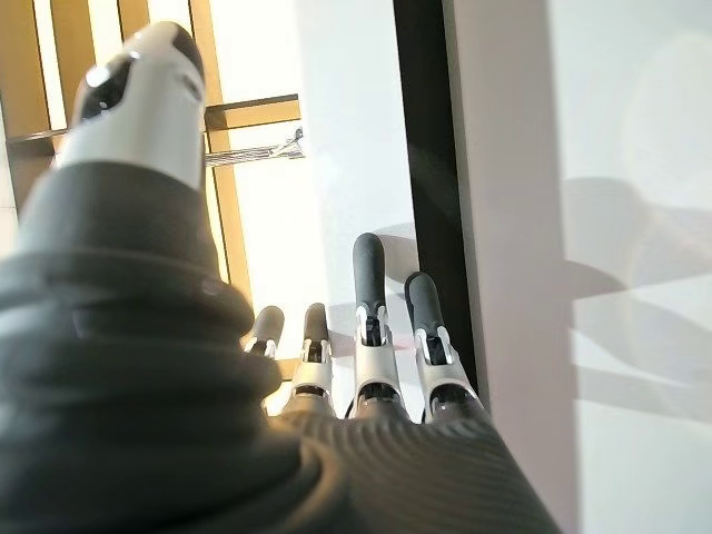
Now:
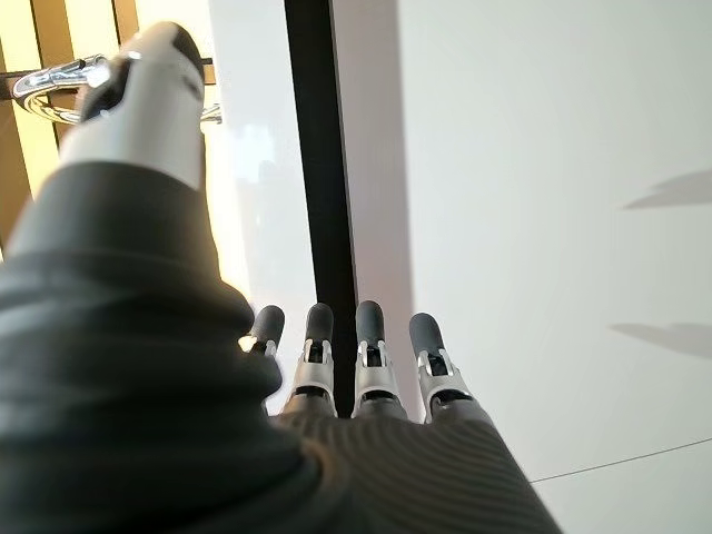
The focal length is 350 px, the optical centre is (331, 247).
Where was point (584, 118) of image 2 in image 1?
out of view
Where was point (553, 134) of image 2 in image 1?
out of view
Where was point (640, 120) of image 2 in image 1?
out of view
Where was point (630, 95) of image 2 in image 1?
out of view
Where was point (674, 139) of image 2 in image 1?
out of view
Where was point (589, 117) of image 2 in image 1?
out of view
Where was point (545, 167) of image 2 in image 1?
out of view
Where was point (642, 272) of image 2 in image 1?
out of view
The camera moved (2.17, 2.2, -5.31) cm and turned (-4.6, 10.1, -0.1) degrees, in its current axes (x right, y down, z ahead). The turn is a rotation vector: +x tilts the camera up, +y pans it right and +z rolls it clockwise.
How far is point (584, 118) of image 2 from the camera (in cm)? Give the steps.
Match in image 1: out of view, so can't triangulate
Estimated depth ~ 23.1 cm
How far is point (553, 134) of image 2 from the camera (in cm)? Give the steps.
Match in image 1: out of view, so can't triangulate
Estimated depth ~ 23.1 cm
